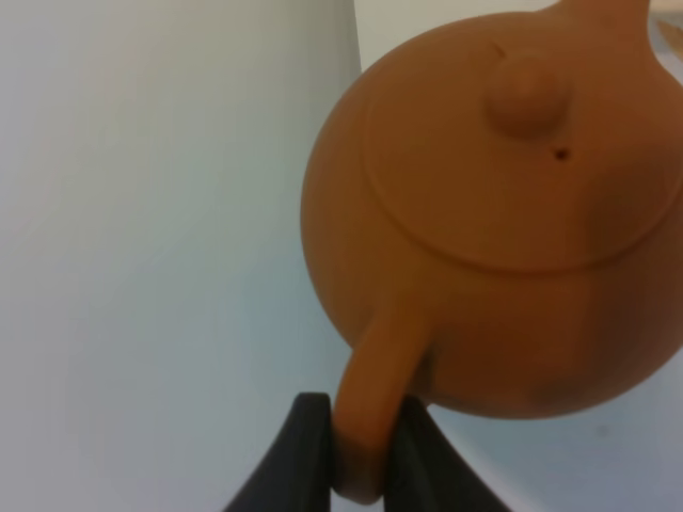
(1) Quick one: the spot at pixel (335, 442) or the spot at pixel (72, 226), which is farther out from the camera?
Solution: I'd go with the spot at pixel (72, 226).
(2) Depth comparison between the spot at pixel (540, 453) and the spot at pixel (255, 374): which is farther?
Solution: The spot at pixel (255, 374), by depth.
(3) is the spot at pixel (1, 75) further away than 90 cm from cam
Write 1 for yes and 0 for no.
Solution: 0
(4) How far back from the lens is the spot at pixel (220, 309)? A rough figure will do.
Solution: Close to 33 cm.
(5) What's the depth to the spot at pixel (589, 418)? A rough figure will do.
Solution: Estimated at 23 cm.
